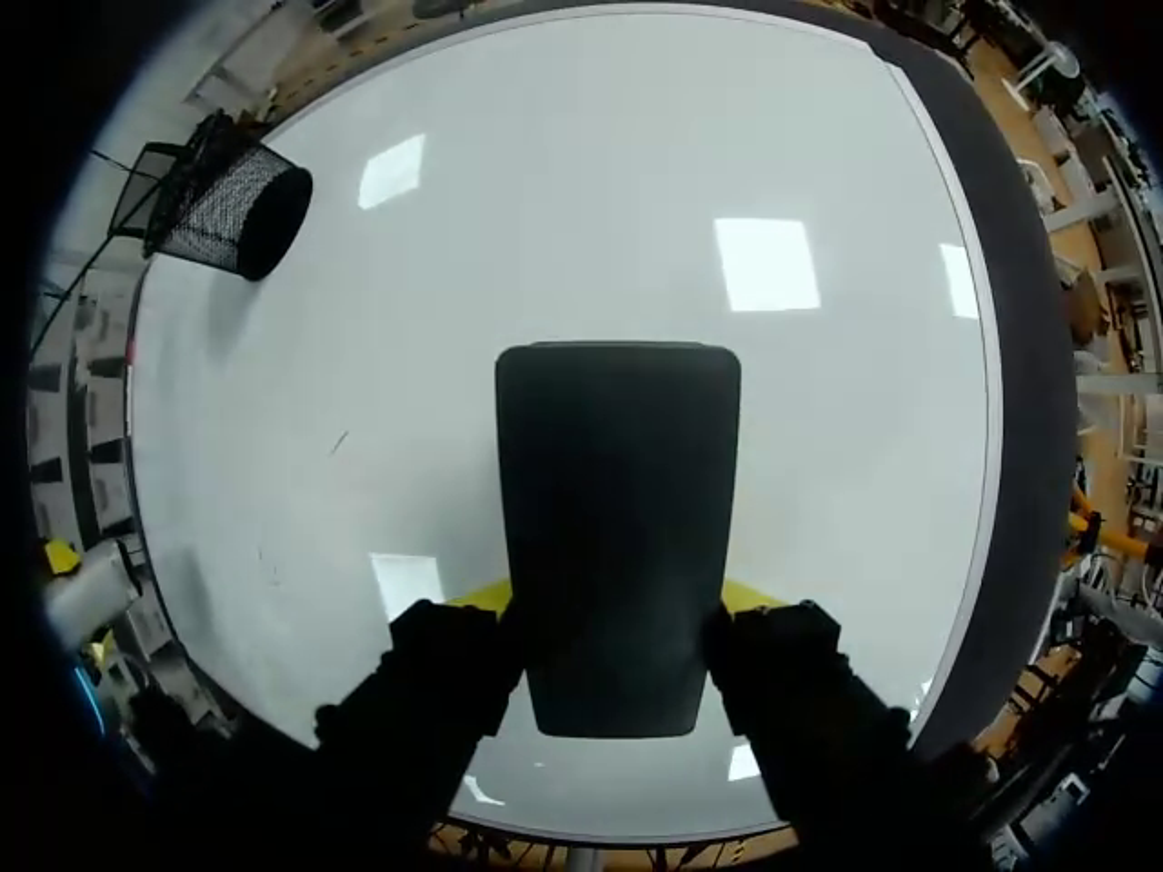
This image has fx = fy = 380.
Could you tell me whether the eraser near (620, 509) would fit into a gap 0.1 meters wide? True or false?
True
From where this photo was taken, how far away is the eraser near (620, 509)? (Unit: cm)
7.9 centimeters
